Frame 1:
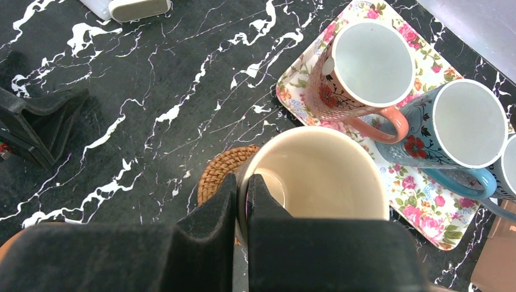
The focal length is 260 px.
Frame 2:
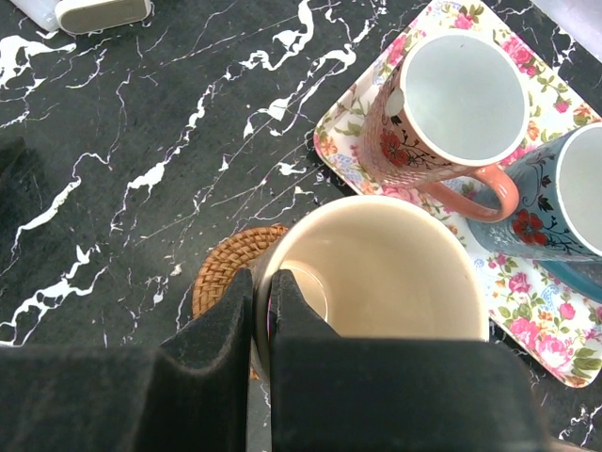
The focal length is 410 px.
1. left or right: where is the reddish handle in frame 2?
Right
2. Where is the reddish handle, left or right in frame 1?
Right
